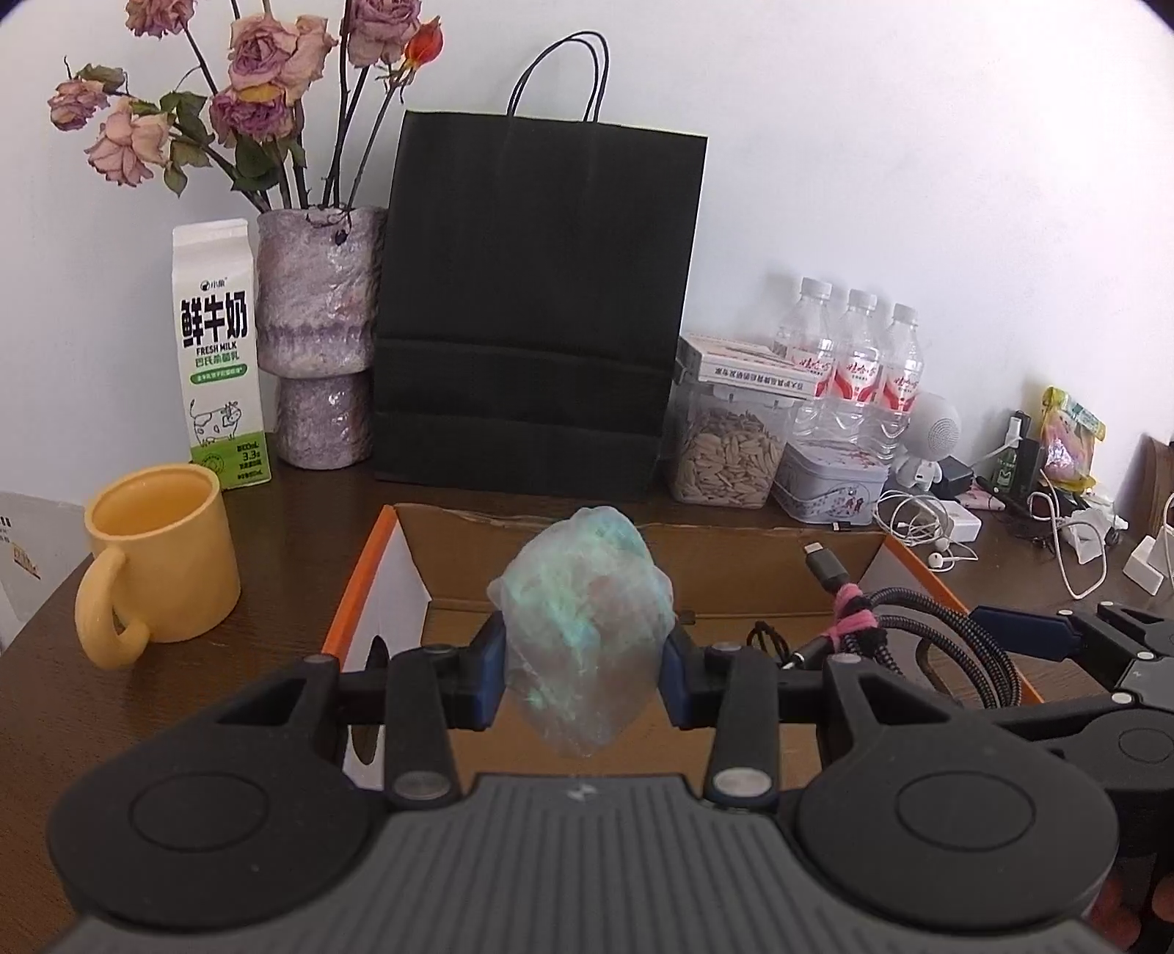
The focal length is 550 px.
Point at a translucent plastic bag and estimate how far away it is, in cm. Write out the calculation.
Location: (585, 601)
Opposite edges: (529, 542), (639, 712)
Apparent size = √((639 - 529)² + (712 - 542)²) = 202 px
Physical size ≈ 5.0 cm
Depth = focal length × physical size / apparent size = 550 × 5.0 / 202 = 13.6 cm
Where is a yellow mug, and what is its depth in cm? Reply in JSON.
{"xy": [161, 541], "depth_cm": 22.5}
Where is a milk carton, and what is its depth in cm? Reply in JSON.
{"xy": [213, 286], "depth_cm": 33.9}
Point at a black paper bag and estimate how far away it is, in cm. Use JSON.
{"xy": [540, 243], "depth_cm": 40.6}
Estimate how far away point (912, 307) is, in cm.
51.1
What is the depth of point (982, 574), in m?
0.443
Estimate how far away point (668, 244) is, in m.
0.402
